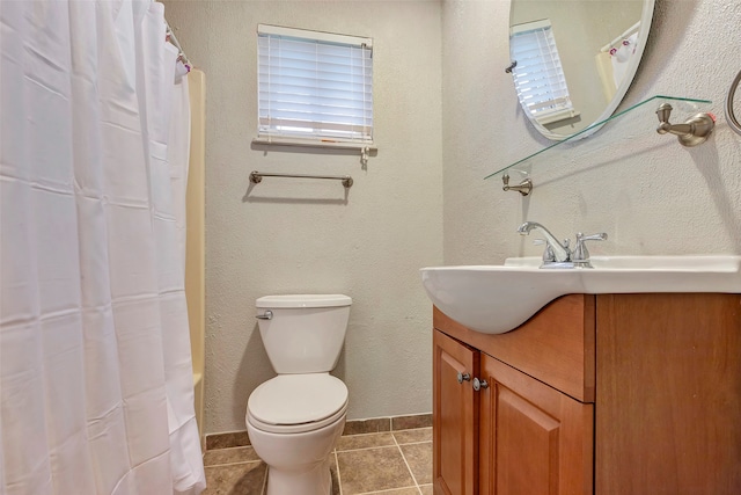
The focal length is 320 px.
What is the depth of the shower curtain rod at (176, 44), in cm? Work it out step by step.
Edge pixels: (165, 21), (192, 69)
Real span ≈ 20.9 cm
Apparent span = √((192 - 165)² + (69 - 21)²) = 55 px
Distance from the camera = focal length × real span / apparent span = 320 × 20.9 / 55 = 121.6 cm
